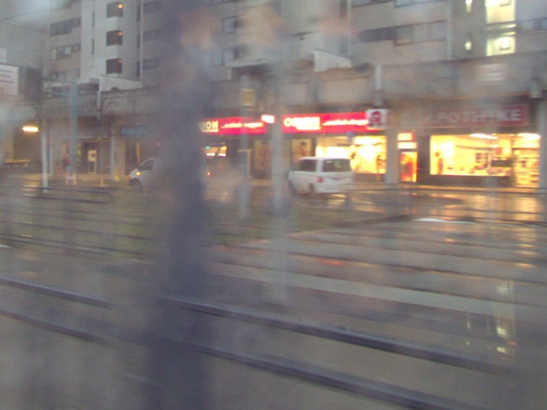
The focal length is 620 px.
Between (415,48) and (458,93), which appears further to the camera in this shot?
(415,48)

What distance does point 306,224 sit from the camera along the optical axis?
15.1 metres

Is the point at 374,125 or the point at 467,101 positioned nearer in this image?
the point at 374,125

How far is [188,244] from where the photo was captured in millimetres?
10887

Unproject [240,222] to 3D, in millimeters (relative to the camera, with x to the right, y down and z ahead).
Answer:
(-816, 404, 15206)

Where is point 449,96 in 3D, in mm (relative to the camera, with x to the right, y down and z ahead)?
(8598, -5336, 32967)

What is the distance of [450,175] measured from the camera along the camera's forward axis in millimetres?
40742

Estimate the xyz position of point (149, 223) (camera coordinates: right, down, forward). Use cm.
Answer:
(-287, 44, 1423)

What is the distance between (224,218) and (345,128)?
22477 millimetres

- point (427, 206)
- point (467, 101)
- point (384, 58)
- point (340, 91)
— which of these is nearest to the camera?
point (427, 206)

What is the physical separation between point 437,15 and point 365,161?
11.8 meters

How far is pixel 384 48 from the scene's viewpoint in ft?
157

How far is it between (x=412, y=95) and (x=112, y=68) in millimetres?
34545

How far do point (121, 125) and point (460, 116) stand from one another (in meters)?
24.9

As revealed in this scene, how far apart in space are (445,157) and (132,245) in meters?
33.4

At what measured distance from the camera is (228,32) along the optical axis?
54.9 meters

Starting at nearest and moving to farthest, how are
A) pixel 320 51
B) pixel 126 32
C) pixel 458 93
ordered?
pixel 458 93, pixel 320 51, pixel 126 32

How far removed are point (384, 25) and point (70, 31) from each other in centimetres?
3519

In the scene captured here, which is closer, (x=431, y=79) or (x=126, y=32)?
(x=431, y=79)

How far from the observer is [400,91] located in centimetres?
3411

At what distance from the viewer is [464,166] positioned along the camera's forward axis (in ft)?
133

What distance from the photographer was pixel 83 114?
4620 centimetres

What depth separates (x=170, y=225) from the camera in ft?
46.2
